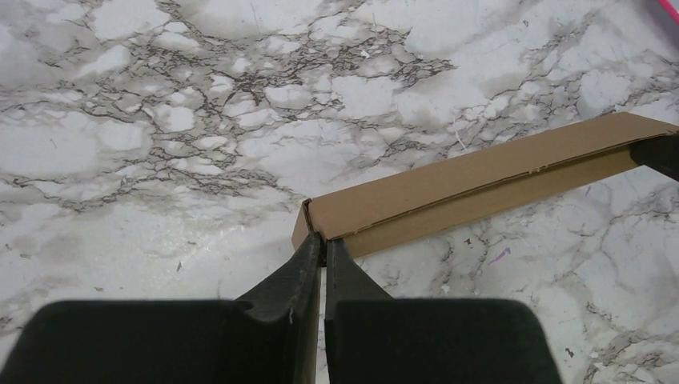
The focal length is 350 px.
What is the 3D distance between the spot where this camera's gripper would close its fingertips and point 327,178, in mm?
148

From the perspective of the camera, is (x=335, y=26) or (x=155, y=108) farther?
(x=335, y=26)

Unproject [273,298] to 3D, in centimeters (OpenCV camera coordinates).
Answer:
(-1.6, 2.3, 7.9)

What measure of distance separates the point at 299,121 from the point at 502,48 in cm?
22.4

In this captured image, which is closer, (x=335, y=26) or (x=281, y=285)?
(x=281, y=285)

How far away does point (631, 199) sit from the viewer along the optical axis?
0.351 meters

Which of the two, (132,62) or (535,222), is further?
(535,222)

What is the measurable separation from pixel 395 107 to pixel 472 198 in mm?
160

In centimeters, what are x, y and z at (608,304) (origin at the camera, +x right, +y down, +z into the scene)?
(25.2, 10.3, 32.6)

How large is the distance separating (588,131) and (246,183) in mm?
234

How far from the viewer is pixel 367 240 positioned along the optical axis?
0.525 feet

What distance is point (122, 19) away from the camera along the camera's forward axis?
11.11 inches

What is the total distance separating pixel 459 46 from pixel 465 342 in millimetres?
364

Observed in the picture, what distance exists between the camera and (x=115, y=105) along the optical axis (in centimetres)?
27.0

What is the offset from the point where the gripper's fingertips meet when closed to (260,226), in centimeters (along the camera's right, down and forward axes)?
(-5.8, 0.5, 12.7)

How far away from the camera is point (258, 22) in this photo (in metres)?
0.305

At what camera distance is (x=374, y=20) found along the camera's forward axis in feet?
1.075

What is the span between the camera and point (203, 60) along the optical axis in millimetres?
290

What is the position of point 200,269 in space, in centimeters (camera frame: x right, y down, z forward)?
(-10.8, 5.6, 26.3)

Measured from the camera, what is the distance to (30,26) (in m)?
0.268

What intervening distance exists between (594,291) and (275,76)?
14.00 inches

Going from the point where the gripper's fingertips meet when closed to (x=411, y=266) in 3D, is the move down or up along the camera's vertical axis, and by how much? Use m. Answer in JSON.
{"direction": "down", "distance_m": 0.041}

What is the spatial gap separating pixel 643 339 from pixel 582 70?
0.275 meters

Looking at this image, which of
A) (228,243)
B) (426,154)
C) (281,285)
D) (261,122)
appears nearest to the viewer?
(281,285)

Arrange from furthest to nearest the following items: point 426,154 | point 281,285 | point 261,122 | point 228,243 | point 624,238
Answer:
point 624,238, point 426,154, point 261,122, point 228,243, point 281,285

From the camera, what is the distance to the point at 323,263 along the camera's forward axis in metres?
0.123

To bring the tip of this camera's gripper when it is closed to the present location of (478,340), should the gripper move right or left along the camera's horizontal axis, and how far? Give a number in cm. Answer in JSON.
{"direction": "right", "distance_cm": 2.0}
